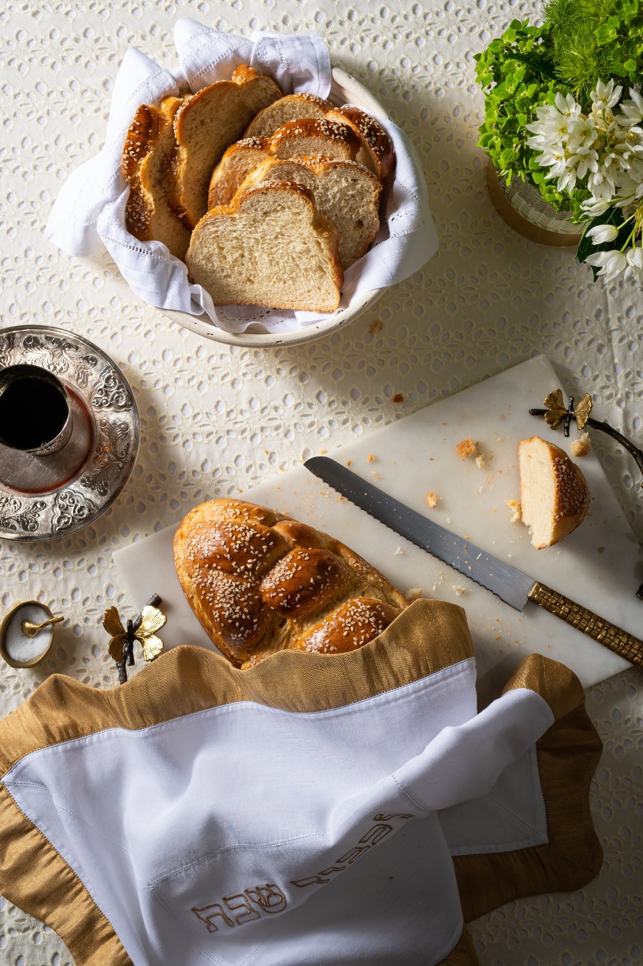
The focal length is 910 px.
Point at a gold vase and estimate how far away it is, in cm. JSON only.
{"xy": [530, 211], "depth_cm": 71.9}
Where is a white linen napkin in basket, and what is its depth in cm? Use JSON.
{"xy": [153, 259], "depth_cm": 67.6}
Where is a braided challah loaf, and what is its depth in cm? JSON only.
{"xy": [277, 585], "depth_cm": 66.8}
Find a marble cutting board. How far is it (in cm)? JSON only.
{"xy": [458, 510], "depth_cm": 75.4}
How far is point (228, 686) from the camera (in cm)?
68.3
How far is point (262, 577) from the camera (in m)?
0.678
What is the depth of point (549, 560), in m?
0.748
